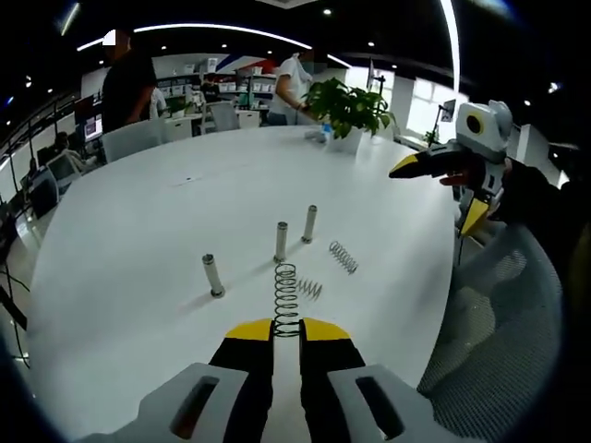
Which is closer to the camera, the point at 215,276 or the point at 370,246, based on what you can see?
the point at 215,276

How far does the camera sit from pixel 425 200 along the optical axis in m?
0.497

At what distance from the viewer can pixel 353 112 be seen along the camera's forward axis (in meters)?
0.639

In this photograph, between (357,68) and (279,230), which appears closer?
(279,230)

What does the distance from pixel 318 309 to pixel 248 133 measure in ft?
3.359

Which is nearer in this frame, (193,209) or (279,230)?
(279,230)

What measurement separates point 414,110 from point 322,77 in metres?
2.894

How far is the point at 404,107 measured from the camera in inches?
138.98

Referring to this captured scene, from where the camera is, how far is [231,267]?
24.2 cm

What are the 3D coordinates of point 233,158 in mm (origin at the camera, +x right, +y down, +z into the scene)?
(-188, -233, 592)

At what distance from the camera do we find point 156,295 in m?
0.187

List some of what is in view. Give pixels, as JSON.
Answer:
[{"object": "bench", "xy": [121, 232]}]

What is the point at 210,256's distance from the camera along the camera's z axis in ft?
0.573

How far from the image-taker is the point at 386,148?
113.3cm

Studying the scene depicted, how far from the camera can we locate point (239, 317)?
188 mm

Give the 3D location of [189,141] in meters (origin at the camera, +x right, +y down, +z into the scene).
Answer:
(-0.496, -0.432, 0.800)

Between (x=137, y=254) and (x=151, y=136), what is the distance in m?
1.008

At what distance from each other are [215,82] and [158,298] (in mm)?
5460
